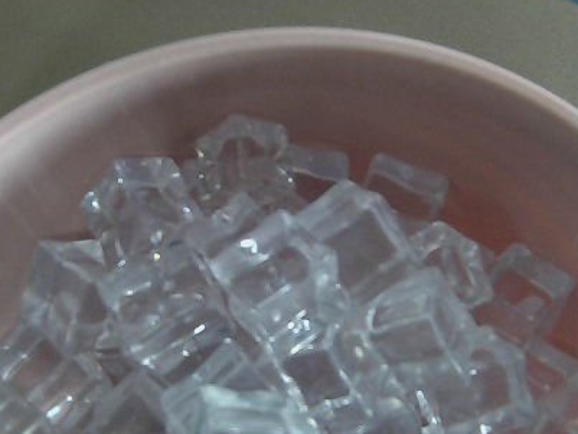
Determine whether the spot at pixel (352, 121) is located at a distance greater than 38 cm from the camera. Reply YES or NO. -> NO
Determine whether the spot at pixel (84, 326) is located at a distance greater than 40 cm from the camera. Reply YES or NO. -> NO
Determine whether the spot at pixel (505, 82) is located at a distance greater than 30 cm from the camera. Reply YES or NO. -> NO
Determine whether the spot at pixel (336, 180) is located at a distance greater than 13 cm from the camera. Reply YES or NO. -> YES
